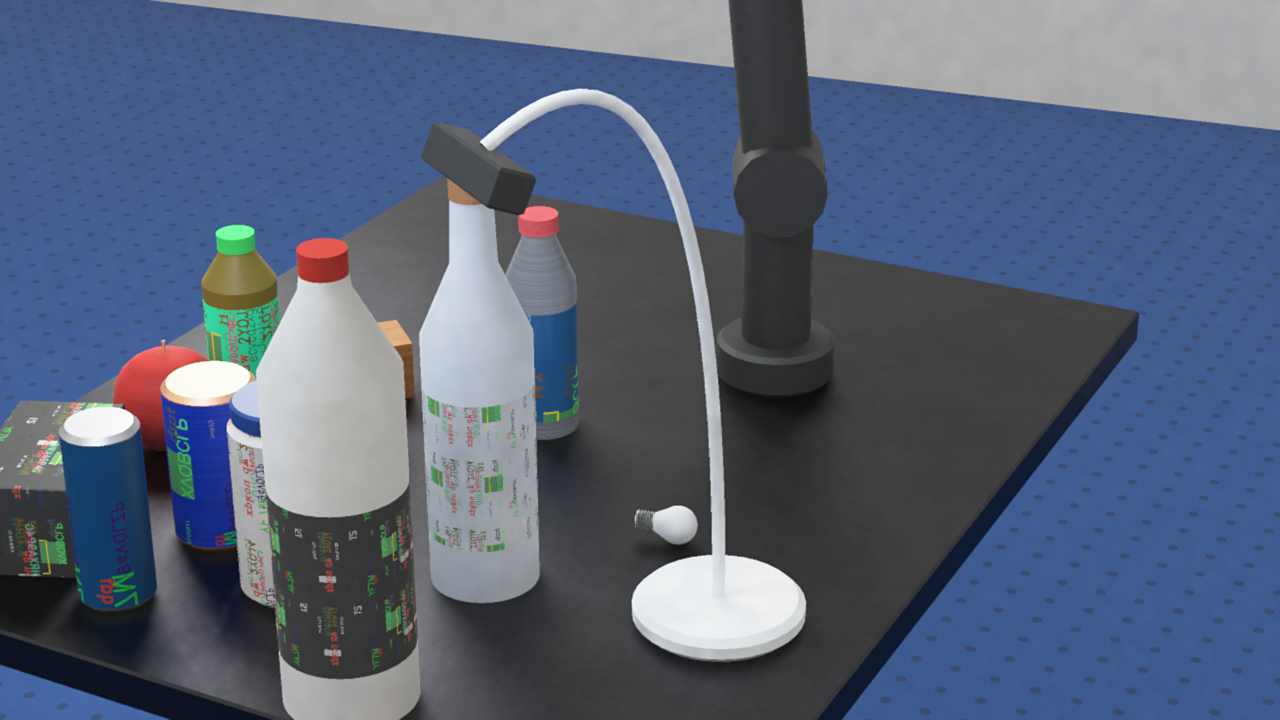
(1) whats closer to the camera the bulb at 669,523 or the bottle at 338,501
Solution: the bottle
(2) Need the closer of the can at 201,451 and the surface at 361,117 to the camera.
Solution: the can at 201,451
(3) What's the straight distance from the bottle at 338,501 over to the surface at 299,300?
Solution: about 0.12 meters
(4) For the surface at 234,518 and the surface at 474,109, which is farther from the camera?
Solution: the surface at 474,109
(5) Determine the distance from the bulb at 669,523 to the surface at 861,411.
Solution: about 0.27 meters
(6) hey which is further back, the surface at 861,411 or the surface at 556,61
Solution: the surface at 556,61
